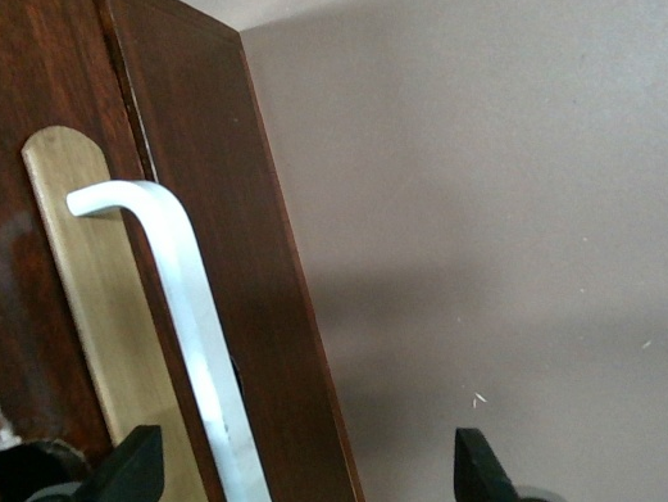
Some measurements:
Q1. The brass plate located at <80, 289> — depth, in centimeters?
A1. roughly 15.2 cm

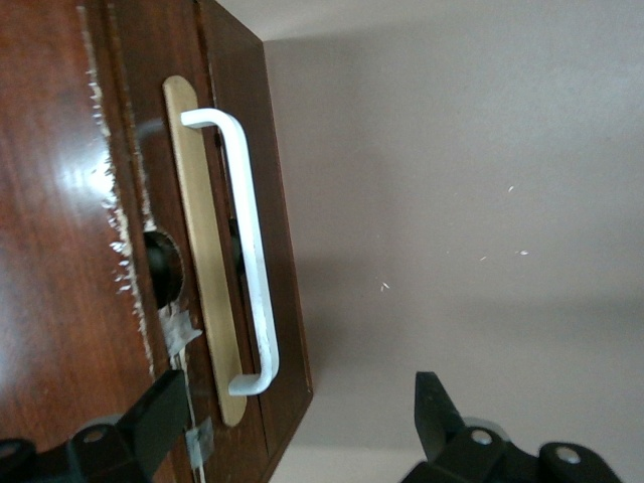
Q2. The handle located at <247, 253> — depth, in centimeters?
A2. roughly 22.5 cm

